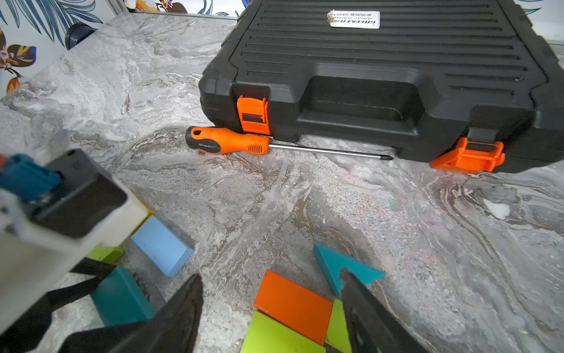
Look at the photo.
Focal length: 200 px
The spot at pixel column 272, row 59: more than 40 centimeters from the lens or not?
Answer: Nope
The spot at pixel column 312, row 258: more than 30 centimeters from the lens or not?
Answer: Nope
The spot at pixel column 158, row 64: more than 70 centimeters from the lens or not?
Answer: Nope
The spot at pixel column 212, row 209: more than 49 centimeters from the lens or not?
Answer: Nope
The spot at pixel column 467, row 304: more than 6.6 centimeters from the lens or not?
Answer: Yep
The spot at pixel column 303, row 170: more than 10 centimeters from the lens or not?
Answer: Yep
